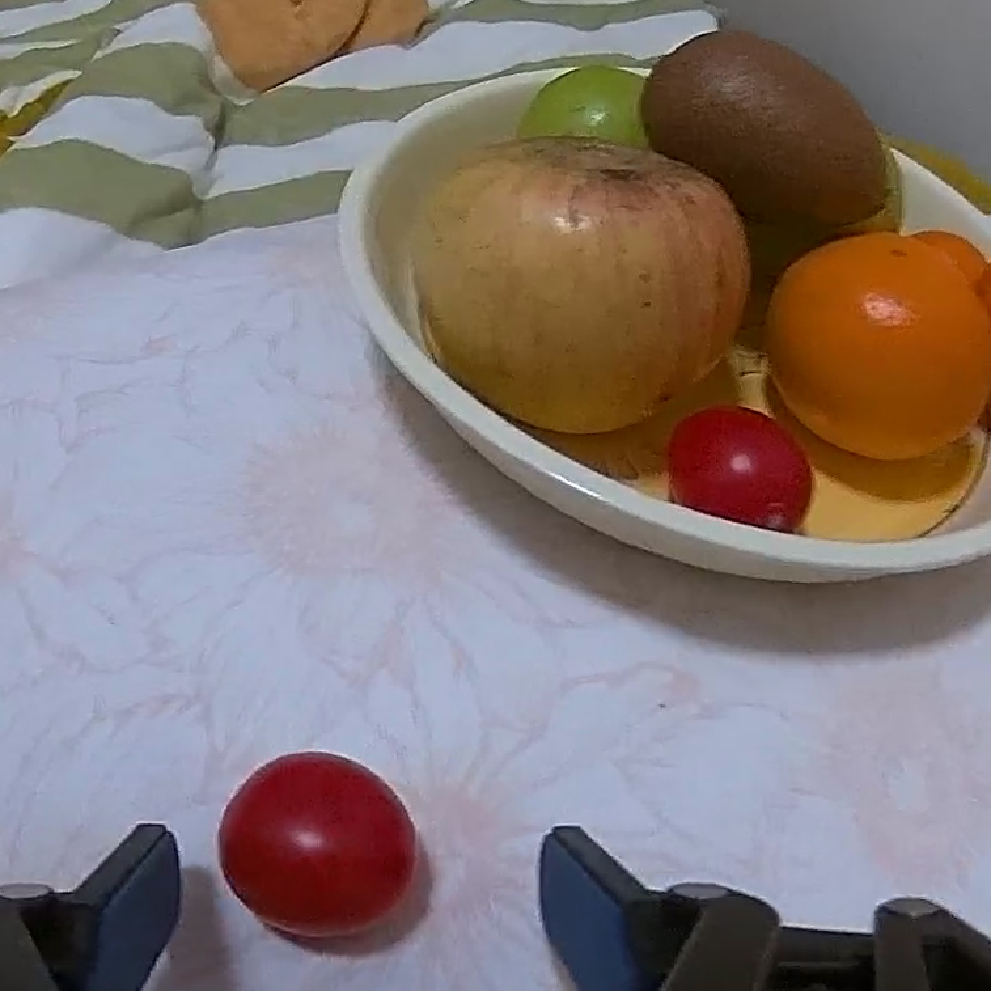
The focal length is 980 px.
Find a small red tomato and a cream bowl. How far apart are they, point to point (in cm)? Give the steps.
Small red tomato: pixel (318, 846), depth ≈ 14.9 cm
Cream bowl: pixel (600, 488), depth ≈ 17.3 cm
Offset across the image ≈ 7.7 cm
Depth offset = 17.3 − 14.9 = 2.4 cm
Distance = √(offset across the image² + depth offset²) = √(7.7² + 2.4²) = 8.1 cm
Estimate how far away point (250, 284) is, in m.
0.258
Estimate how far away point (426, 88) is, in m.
0.680
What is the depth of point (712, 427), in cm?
19.1
